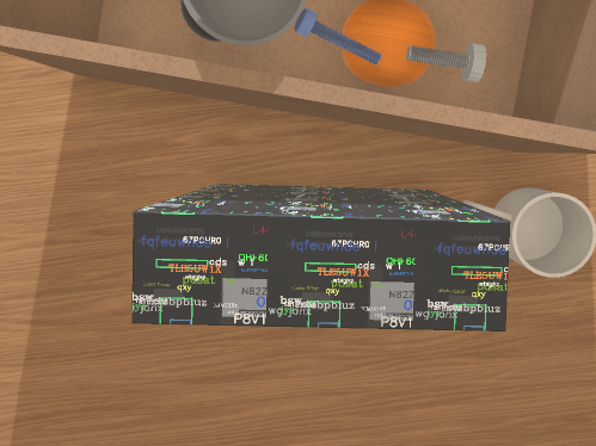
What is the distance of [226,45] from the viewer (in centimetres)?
64.6

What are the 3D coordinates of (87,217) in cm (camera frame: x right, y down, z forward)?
(-17.9, -0.5, 66.7)

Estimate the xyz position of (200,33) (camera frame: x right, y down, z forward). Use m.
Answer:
(-0.078, -0.151, 0.609)

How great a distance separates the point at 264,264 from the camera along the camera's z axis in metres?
0.372

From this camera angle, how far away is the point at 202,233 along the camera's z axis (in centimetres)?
37.1

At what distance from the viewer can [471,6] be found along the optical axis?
63.6cm

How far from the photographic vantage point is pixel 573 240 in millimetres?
618

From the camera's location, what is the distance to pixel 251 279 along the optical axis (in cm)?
37.3

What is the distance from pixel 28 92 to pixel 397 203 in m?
0.358

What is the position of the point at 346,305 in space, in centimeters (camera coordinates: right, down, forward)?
(2.4, 4.0, 37.2)

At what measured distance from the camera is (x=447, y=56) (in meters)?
0.564

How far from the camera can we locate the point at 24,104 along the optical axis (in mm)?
660

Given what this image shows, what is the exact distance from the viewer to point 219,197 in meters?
0.484
